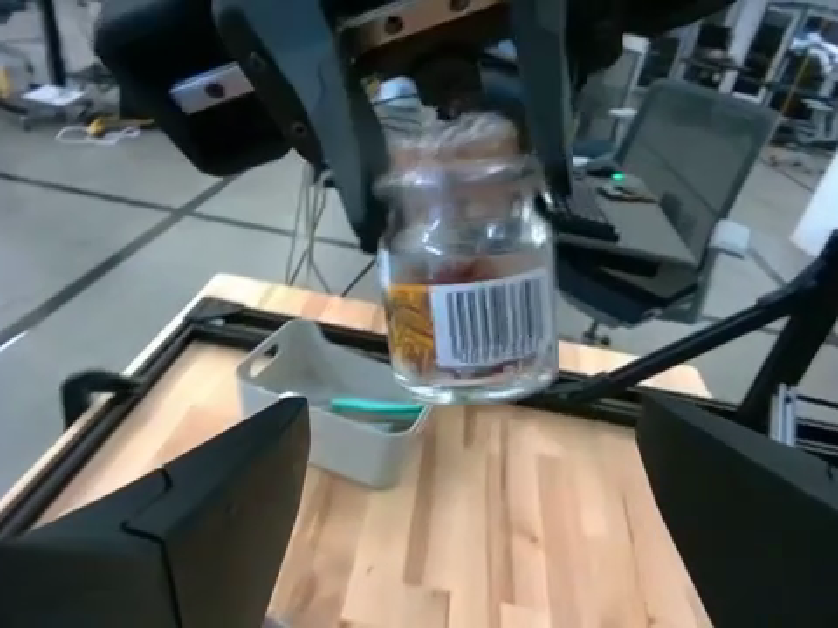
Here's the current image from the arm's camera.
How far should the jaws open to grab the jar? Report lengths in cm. 3.7
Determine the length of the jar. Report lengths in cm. 5.9
